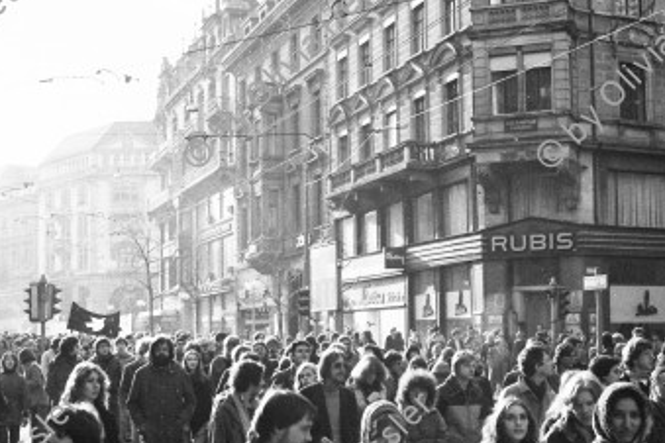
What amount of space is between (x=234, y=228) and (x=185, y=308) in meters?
12.5

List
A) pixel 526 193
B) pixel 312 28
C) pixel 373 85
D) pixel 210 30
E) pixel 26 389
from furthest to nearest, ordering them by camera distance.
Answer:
pixel 210 30
pixel 312 28
pixel 373 85
pixel 526 193
pixel 26 389

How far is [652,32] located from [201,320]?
36644mm

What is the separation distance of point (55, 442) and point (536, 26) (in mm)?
28765

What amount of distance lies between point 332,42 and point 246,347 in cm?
3034

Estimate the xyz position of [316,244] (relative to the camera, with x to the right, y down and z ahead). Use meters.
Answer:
(-0.65, 0.93, 45.48)

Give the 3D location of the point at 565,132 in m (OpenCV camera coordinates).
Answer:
(6.55, -2.50, 31.47)

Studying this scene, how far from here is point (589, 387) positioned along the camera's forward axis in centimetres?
637

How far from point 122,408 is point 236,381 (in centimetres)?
868

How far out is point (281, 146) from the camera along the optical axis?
49.9 meters

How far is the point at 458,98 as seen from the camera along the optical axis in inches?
1319

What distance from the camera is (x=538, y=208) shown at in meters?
32.3

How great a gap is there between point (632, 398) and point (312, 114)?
137 feet

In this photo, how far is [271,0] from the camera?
51366mm

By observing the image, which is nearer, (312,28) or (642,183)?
(642,183)

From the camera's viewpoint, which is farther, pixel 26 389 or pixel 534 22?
pixel 534 22

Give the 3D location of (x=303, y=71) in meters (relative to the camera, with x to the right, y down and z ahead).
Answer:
(-1.24, -6.30, 47.03)

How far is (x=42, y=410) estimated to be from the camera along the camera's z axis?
628 inches

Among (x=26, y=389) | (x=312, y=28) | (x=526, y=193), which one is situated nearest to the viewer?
(x=26, y=389)

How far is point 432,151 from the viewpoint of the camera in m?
35.2

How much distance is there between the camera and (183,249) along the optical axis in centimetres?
6546

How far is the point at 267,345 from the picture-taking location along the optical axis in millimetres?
18566
